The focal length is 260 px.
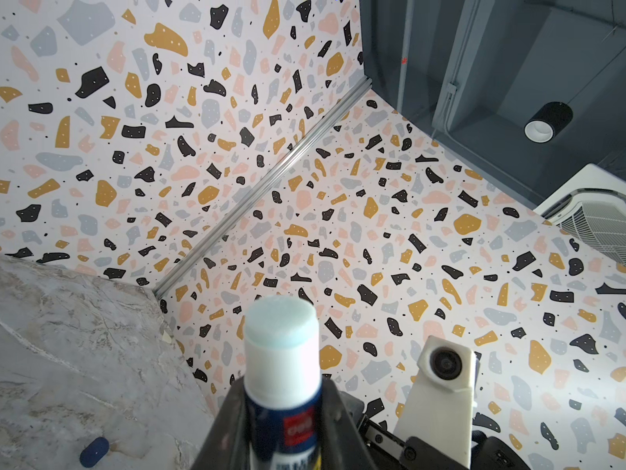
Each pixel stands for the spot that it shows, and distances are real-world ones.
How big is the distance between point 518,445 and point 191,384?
0.737 metres

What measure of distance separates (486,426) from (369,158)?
68.6 cm

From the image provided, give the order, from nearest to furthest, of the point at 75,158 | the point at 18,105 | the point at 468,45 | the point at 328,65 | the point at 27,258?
the point at 18,105, the point at 75,158, the point at 27,258, the point at 328,65, the point at 468,45

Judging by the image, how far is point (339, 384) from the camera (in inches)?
25.96

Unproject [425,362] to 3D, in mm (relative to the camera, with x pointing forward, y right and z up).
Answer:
(213, 87, -94)

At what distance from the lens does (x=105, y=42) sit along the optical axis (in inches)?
15.78

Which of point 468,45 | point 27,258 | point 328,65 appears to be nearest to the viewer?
point 27,258

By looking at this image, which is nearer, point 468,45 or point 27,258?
point 27,258

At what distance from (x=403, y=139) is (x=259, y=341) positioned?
0.880 m

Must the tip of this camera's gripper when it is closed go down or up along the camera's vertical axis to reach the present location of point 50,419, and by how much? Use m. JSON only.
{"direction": "down", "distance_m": 0.188}

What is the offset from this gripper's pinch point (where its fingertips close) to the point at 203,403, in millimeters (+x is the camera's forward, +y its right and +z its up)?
(519, -263, -334)

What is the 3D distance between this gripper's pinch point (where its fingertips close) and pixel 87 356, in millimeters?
554

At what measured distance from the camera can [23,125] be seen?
0.382 m

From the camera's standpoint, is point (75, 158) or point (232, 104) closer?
point (75, 158)

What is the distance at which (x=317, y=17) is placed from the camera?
0.651 meters

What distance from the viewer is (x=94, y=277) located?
59.4 centimetres

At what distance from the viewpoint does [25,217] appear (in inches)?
17.71

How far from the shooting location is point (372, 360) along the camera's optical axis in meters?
0.669

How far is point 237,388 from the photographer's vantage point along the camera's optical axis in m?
0.078

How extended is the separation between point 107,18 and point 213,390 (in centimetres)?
78.3

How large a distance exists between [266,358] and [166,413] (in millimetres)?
597

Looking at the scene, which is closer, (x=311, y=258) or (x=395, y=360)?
(x=395, y=360)

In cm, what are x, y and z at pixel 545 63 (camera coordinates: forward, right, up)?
(230.9, 179.0, 123.9)

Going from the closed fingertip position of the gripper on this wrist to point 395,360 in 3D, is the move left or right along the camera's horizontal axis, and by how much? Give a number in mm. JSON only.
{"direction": "right", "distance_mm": 210}

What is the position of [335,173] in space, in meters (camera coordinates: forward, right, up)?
(0.850, 0.064, 0.177)

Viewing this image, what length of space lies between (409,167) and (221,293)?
2.200ft

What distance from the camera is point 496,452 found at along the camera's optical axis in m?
0.229
